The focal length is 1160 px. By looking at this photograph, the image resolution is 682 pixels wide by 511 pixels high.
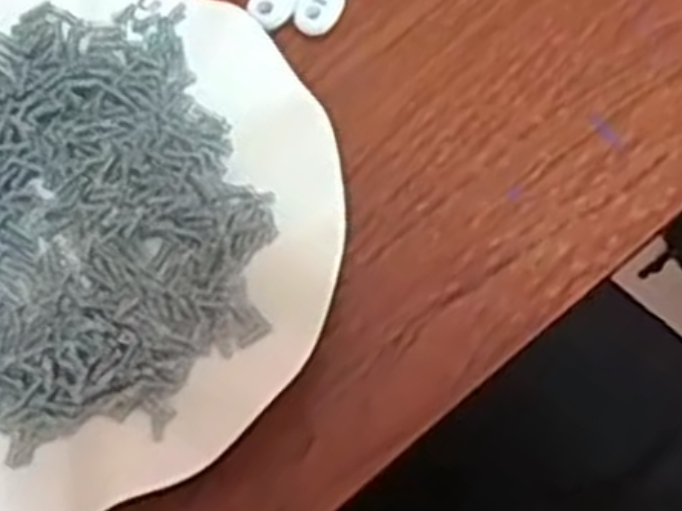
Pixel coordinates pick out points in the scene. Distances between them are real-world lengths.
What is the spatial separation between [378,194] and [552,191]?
0.058 m

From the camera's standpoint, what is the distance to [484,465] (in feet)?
1.500

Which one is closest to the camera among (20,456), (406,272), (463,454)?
(20,456)

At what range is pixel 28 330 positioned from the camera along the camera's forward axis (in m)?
0.362

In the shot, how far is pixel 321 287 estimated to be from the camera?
0.358 m

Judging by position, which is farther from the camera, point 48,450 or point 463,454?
point 463,454

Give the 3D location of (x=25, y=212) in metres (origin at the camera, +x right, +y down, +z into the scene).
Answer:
(-0.104, -0.014, 0.378)

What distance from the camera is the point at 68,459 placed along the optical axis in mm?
339

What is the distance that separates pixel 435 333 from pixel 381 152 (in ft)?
0.220

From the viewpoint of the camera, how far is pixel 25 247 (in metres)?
0.375

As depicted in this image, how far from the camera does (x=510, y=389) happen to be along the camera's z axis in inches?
18.64

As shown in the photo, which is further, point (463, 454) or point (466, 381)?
point (463, 454)

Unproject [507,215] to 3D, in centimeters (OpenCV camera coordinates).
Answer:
(5.5, -1.3, 38.8)

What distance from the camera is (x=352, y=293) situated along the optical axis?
14.77 inches

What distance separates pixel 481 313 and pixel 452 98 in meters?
0.080

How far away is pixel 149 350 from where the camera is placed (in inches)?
14.05

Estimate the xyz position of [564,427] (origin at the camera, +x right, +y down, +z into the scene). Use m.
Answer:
(0.090, 0.069, 0.467)

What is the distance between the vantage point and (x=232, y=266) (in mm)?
366

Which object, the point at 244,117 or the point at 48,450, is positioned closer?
the point at 48,450

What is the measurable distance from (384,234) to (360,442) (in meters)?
0.071

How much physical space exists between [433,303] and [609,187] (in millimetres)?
72

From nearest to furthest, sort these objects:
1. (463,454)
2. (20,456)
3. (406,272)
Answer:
(20,456), (406,272), (463,454)
